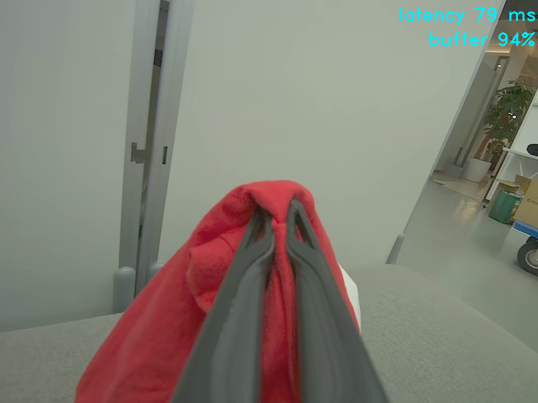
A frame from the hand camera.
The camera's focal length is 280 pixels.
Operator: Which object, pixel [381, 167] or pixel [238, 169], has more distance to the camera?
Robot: Pixel [381, 167].
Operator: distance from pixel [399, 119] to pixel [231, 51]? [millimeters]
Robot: Approx. 559mm.
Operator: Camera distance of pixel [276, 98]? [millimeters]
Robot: Approx. 573mm.
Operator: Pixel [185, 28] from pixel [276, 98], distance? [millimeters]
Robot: Approx. 216mm.
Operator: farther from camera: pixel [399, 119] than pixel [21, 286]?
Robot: Yes.
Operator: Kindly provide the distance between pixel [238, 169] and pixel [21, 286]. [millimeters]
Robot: Approx. 449mm.
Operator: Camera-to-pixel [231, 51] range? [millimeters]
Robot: Approx. 489mm.
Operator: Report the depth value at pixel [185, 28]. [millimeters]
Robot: Approx. 436mm.
